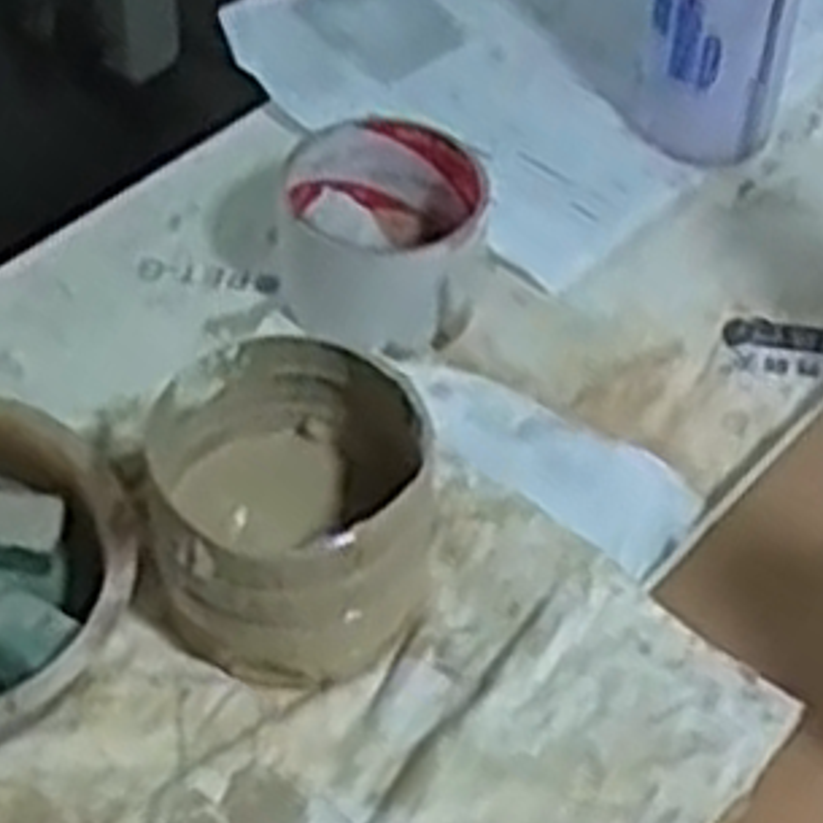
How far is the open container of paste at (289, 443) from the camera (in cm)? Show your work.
Edge pixels: (294, 335), (294, 686)
Actual size ~ 11.5 cm
Size in pixels = 686 - 335 = 351 px
Focal length ~ 1850 px
Distance from the camera = focal length * actual size / size in pixels = 1850 * 11.5 / 351 = 60.6 cm
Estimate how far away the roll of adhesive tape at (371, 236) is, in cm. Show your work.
Edge pixels: (383, 117), (383, 355)
Actual size ~ 9.2 cm
Size in pixels = 355 - 117 = 238 px
Distance from the camera = focal length * actual size / size in pixels = 1850 * 9.2 / 238 = 71.5 cm
